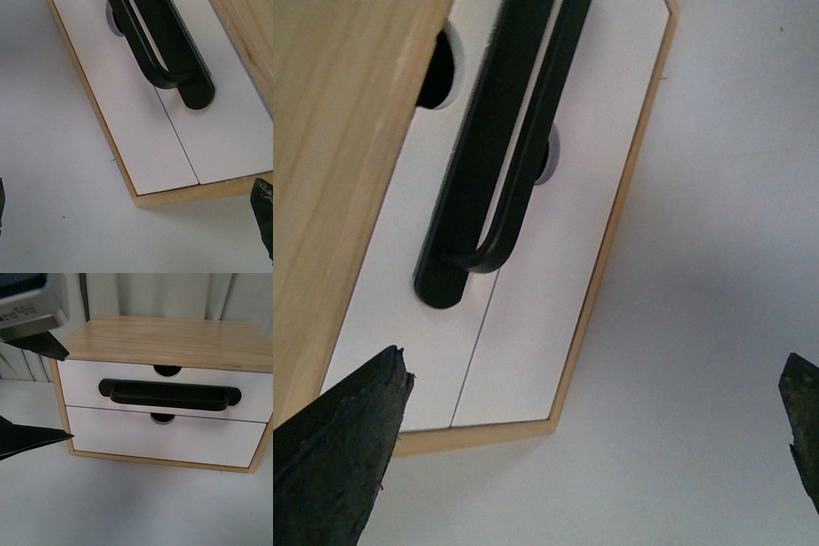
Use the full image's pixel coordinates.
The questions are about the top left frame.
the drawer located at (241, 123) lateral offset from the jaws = right: 8 cm
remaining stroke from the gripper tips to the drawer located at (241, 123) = 8 cm
